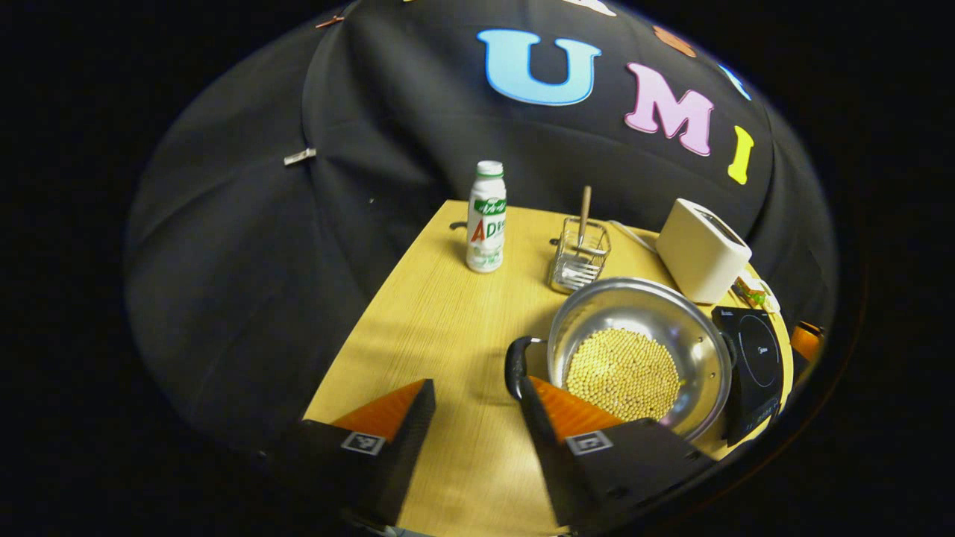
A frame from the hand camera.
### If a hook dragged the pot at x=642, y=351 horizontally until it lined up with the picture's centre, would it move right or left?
left

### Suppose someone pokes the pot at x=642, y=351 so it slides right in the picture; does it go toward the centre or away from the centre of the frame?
away from the centre

